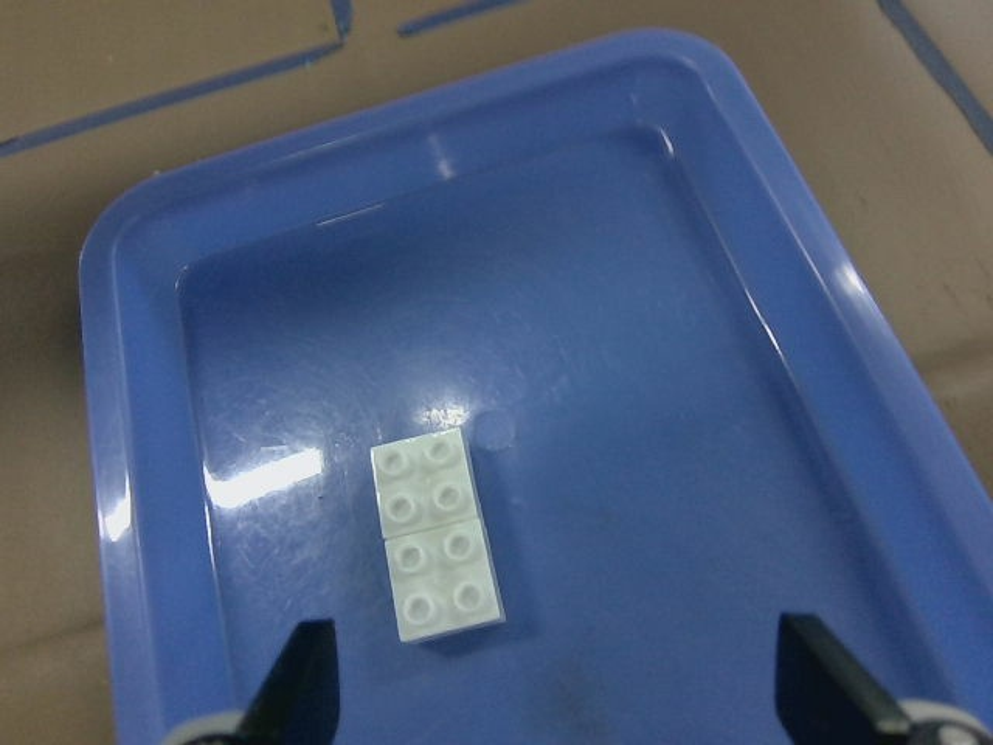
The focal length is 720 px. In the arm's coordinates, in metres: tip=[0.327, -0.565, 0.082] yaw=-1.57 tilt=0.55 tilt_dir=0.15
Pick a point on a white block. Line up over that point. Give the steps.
White block: pixel (442, 581)
Spot straight below the gripper: (562, 654)
Gap right in the image ≈ -0.036 m
Gap up in the image ≈ 0.021 m
Image right, in the arm's axes = (cos(yaw), sin(yaw)) = (cos(-1.57), sin(-1.57)) = (0.001, -1.000)
Image up, in the arm's axes = (-sin(yaw), cos(yaw)) = (1.000, 0.001)
Move = gap right * image right + gap up * image up = -0.036 * (0.001, -1.000) + 0.021 * (1.000, 0.001) = (0.021, 0.036) m
Goal = tip + move = (0.327, -0.565) + (0.021, 0.036) = (0.348, -0.529) m
Distance to move = sqrt(0.021^2 + 0.036^2) = 0.042 m
Lined up already (within 0.02 m)? 0.042 >= 0.02, so no
